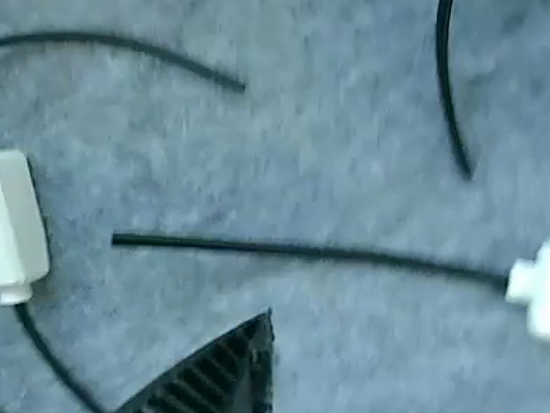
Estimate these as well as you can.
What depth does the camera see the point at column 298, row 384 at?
23.0 centimetres.

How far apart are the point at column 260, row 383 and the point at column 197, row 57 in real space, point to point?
12.8 centimetres.

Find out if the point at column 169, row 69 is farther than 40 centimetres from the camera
No.

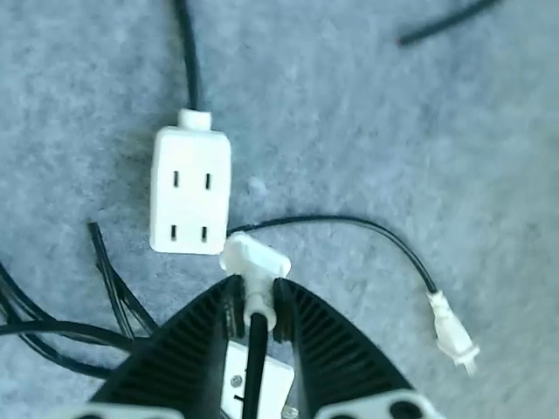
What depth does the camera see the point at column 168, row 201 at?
15.2 centimetres.

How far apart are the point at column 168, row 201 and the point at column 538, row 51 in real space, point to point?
19.5 centimetres.

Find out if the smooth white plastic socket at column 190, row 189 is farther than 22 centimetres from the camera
No.

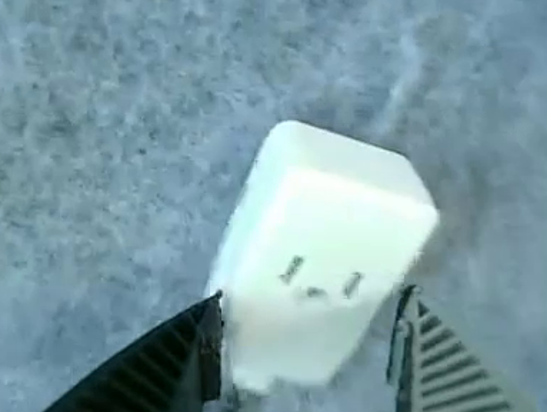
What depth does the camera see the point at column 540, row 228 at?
14.8 centimetres.

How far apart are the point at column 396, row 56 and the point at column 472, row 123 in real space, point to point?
2.2 centimetres.

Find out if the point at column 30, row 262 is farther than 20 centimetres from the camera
No.

